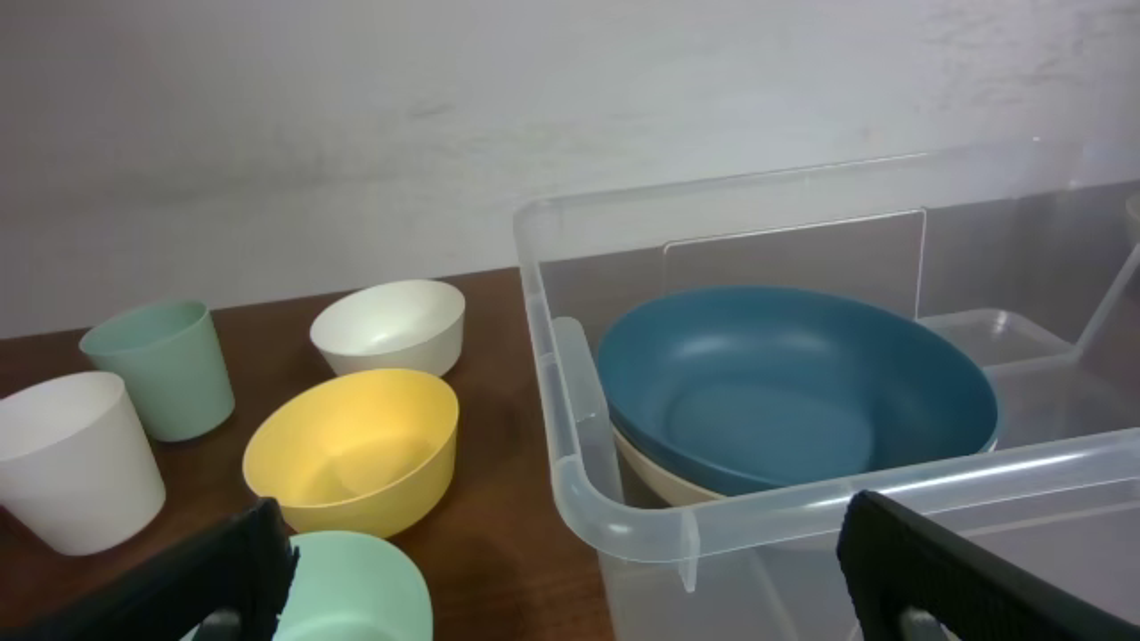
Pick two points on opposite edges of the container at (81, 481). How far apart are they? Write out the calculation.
Actual size ≈ 10.4 cm
Opposite edges: (41, 383), (102, 548)
Size in the image = √((102 - 41)² + (548 - 383)²) = 176 px
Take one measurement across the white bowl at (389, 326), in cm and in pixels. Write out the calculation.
Actual size ≈ 12.1 cm
Opposite edges: (310, 327), (462, 327)
Size in the image = 462 - 310 = 152 px
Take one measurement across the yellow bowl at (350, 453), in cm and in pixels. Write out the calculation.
Actual size ≈ 11.3 cm
Opposite edges: (249, 444), (454, 457)
Size in the image = √((454 - 249)² + (457 - 444)²) = 205 px
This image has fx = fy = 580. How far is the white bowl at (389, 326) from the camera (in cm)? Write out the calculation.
Depth = focal length × actual size / size in the image = 580 × 12.1 / 152 = 46.2 cm
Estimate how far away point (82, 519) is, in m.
0.312
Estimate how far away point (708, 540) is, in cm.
15.7
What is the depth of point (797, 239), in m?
0.401
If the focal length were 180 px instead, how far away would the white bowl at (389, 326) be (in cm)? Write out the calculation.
Depth = focal length × actual size / size in the image = 180 × 12.1 / 152 = 14.3 cm
